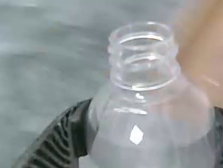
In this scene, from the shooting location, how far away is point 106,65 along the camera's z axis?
0.274m

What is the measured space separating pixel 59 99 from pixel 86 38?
51 mm

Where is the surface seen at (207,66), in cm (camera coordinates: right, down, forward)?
(7.7, -1.4, 27.7)

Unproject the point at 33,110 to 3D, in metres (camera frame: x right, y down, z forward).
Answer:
(-0.055, 0.019, 0.267)

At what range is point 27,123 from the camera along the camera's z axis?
26.6 cm

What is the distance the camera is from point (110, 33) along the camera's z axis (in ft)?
0.917

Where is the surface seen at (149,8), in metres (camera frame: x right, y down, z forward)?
(0.031, -0.062, 0.284)

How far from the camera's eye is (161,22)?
0.923 ft

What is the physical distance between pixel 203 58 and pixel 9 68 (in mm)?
149

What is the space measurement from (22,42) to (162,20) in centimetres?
11.0

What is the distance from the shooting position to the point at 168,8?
0.933ft

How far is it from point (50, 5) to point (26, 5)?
0.060 feet

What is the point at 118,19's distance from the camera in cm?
28.2

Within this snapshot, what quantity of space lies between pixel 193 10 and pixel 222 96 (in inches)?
2.99

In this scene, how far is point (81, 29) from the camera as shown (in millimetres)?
279

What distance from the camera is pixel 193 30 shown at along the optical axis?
28.2 cm

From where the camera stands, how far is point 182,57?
27.9cm

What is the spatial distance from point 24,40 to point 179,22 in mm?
121
